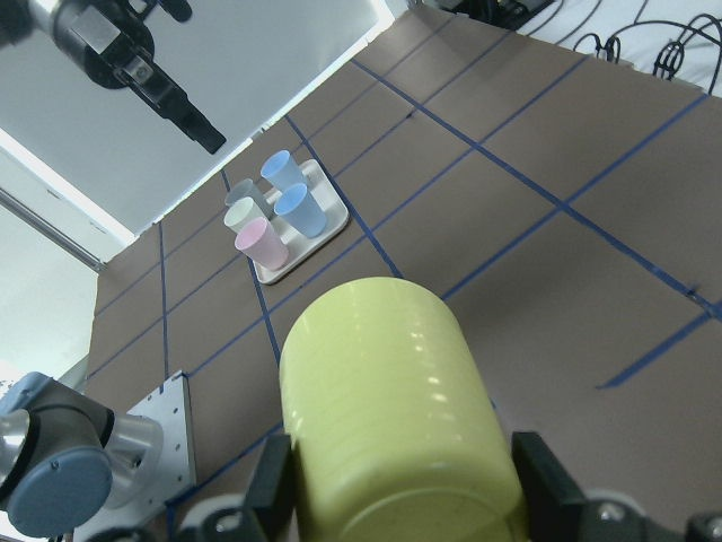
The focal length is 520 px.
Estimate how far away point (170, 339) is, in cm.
108.9
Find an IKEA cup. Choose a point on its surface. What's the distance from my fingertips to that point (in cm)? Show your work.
Where the fingertips would meet: pixel (401, 460), depth ≈ 16.0 cm
IKEA cup: pixel (297, 206), depth ≈ 96.3 cm
Forward = object depth − fingertip depth = 96.3 − 16.0 = 80.3 cm
Right of the fingertips ≈ -13.3 cm
Down from the fingertips ≈ -17.7 cm
Total distance = √(forward² + right² + down²) = √(80.3² + (-13.3)² + (-17.7)²) = 83.3 cm
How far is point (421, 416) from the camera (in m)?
0.128
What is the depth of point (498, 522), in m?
0.124
